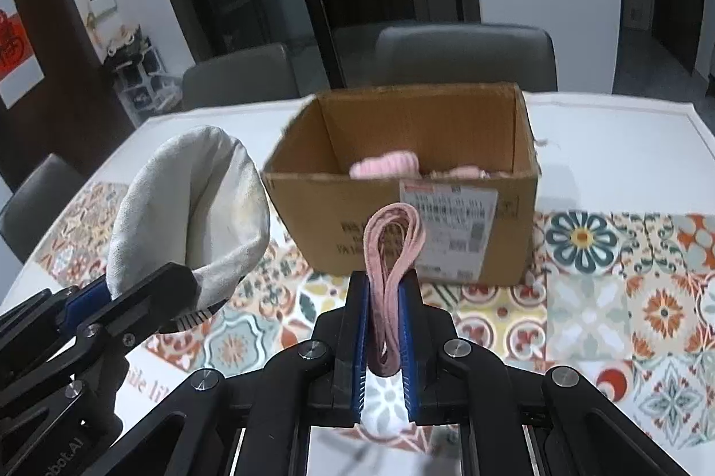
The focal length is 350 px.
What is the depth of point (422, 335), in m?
0.084
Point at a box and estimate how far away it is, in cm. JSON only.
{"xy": [454, 125], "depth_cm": 37.7}
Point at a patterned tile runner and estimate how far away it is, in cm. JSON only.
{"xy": [660, 306], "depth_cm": 26.3}
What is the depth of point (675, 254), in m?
0.298
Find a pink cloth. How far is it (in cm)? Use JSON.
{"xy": [399, 161], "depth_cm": 37.6}
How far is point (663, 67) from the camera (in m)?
1.953
